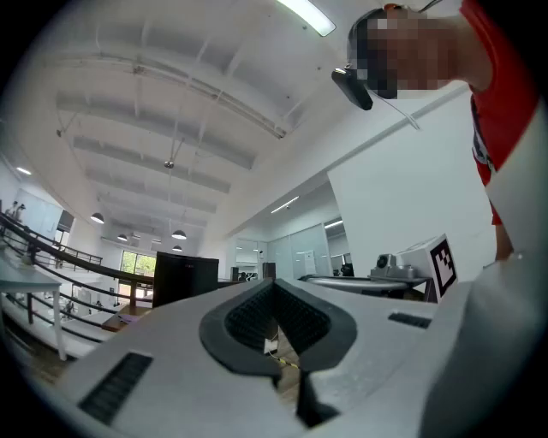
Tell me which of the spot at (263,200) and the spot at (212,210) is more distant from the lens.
the spot at (212,210)

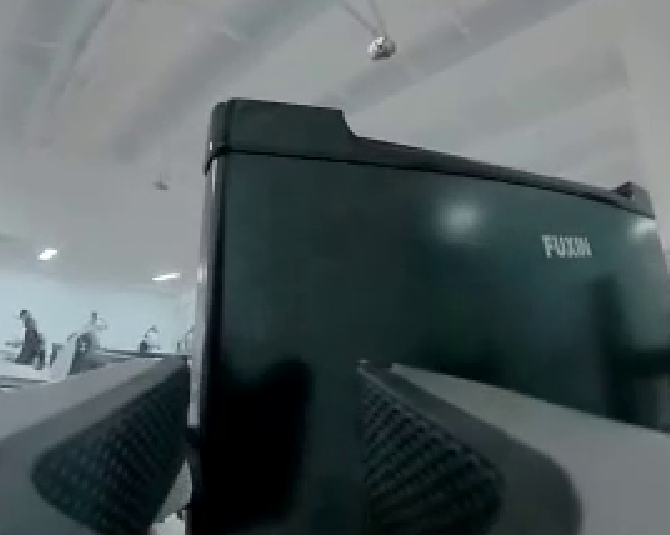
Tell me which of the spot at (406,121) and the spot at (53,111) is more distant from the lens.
the spot at (406,121)

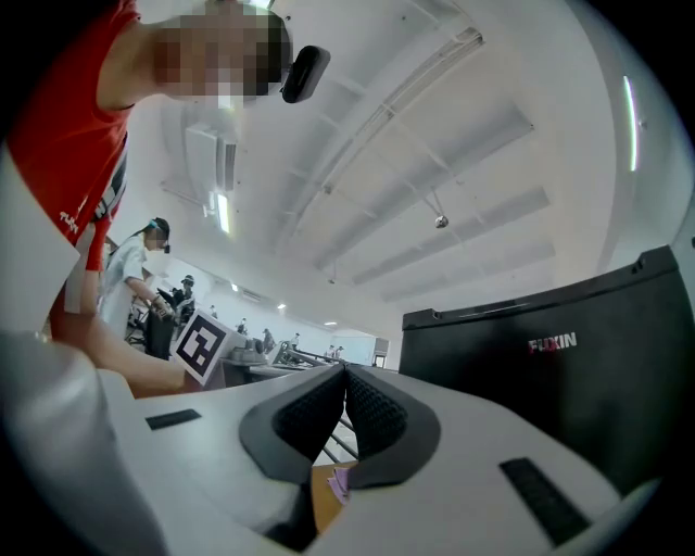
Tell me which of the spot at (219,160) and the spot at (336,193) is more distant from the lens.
the spot at (336,193)

